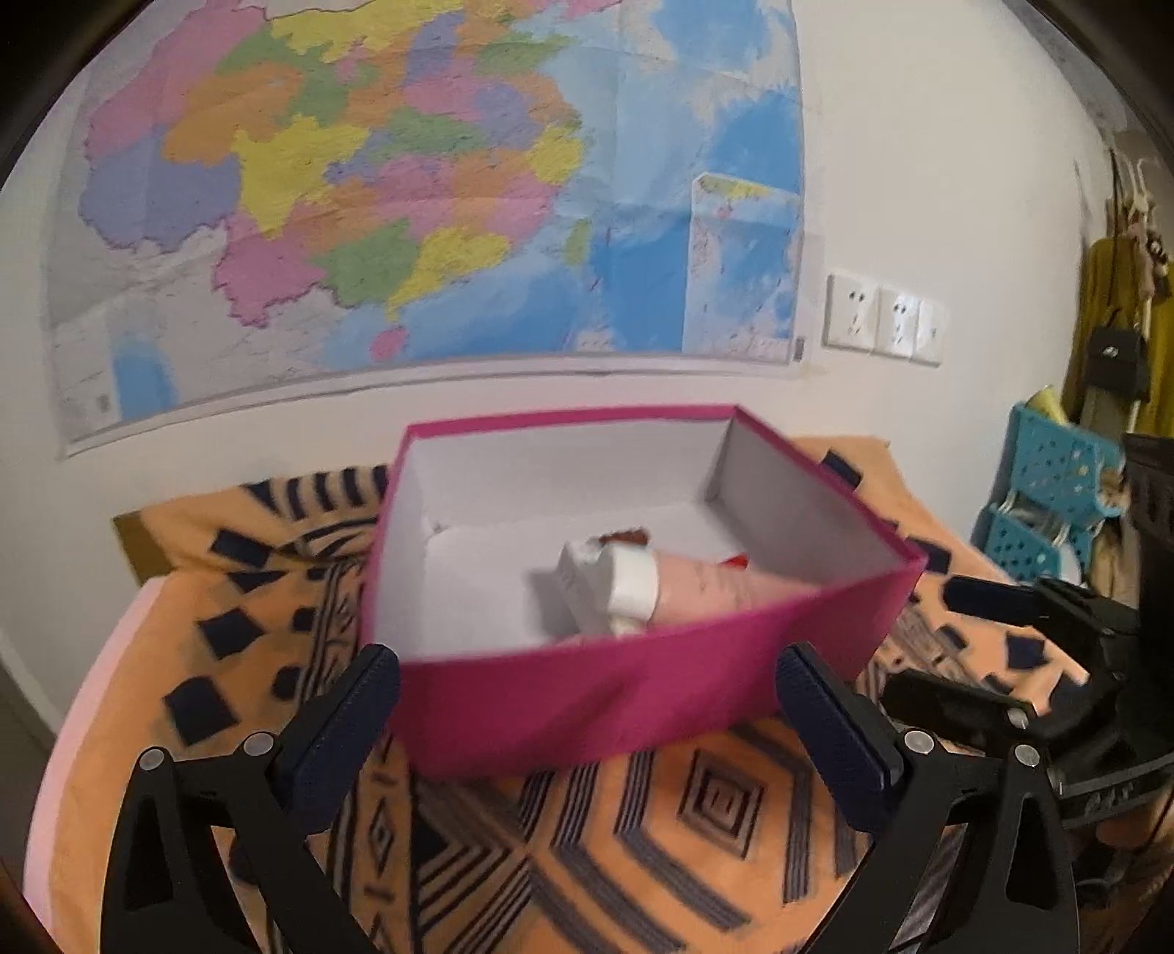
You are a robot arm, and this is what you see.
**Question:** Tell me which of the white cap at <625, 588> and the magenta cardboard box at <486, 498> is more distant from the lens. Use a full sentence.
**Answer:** For the white cap at <625, 588> versus the magenta cardboard box at <486, 498>, the deeper object is the magenta cardboard box.

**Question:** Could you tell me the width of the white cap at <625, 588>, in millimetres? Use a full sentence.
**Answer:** The breadth of the white cap at <625, 588> is about 33 millimetres.

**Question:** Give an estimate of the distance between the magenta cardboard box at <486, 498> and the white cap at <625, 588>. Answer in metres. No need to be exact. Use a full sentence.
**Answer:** The direct distance between the magenta cardboard box at <486, 498> and the white cap at <625, 588> works out to 0.21 metres.

